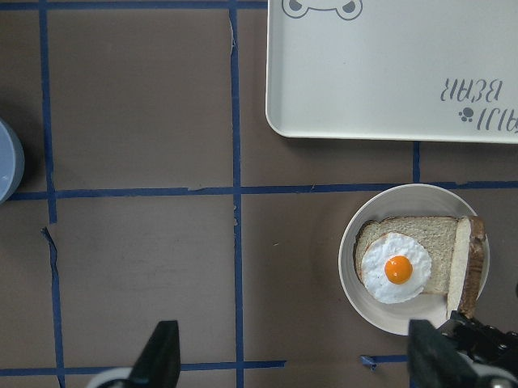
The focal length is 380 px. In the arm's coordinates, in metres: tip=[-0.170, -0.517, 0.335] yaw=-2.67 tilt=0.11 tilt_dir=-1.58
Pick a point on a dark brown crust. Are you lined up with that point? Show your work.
Dark brown crust: at (475, 256)
Spot straight below the gripper: (260, 233)
Offset right in the picture ~ 0.256 m
Offset up in the picture ~ -0.027 m
Picture right, in the arm's axes = (cos(yaw), sin(yaw)) = (cos(-2.67), sin(-2.67)) = (-0.891, -0.454)
Picture up, in the arm's axes = (-sin(yaw), cos(yaw)) = (0.454, -0.891)
Move = offset right * picture right + offset up * picture up = 0.256 * (-0.891, -0.454) + (-0.027) * (0.454, -0.891) = (-0.240, -0.092) m
New position = tip + move = (-0.170, -0.517) + (-0.240, -0.092) = (-0.410, -0.609) m
Length of the move = sqrt((-0.240)**2 + (-0.092)**2) = 0.257 m
Lined up (within 0.02 m)? 0.257 >= 0.02, so no
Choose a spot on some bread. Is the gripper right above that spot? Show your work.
Bread: at (452, 240)
Spot straight below the gripper: (260, 233)
Offset right in the picture ~ 0.251 m
Offset up in the picture ~ -0.014 m
Picture right, in the arm's axes = (cos(yaw), sin(yaw)) = (cos(-2.67), sin(-2.67)) = (-0.891, -0.454)
Picture up, in the arm's axes = (-sin(yaw), cos(yaw)) = (0.454, -0.891)
Move = offset right * picture right + offset up * picture up = 0.251 * (-0.891, -0.454) + (-0.014) * (0.454, -0.891) = (-0.230, -0.101) m
New position = tip + move = (-0.170, -0.517) + (-0.230, -0.101) = (-0.400, -0.618) m
Length of the move = sqrt((-0.230)**2 + (-0.101)**2) = 0.251 m
Lined up (within 0.02 m)? 0.251 >= 0.02, so no
